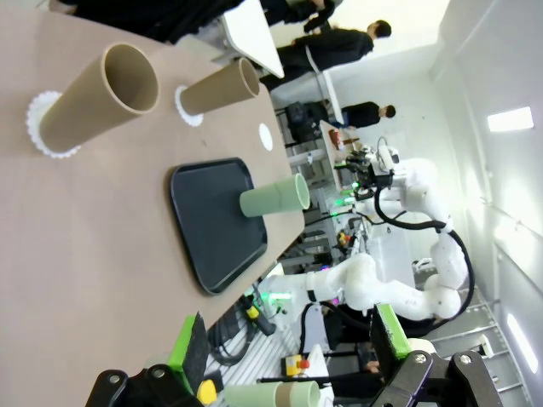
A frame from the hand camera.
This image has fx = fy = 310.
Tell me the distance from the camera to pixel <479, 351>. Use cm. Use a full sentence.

The picture puts pixel <479, 351> at a depth of 58 centimeters.

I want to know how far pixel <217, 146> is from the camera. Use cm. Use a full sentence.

The picture puts pixel <217, 146> at a depth of 74 centimeters.

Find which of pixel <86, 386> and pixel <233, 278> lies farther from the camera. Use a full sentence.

Of the pair pixel <86, 386> and pixel <233, 278>, the one farther out is pixel <233, 278>.

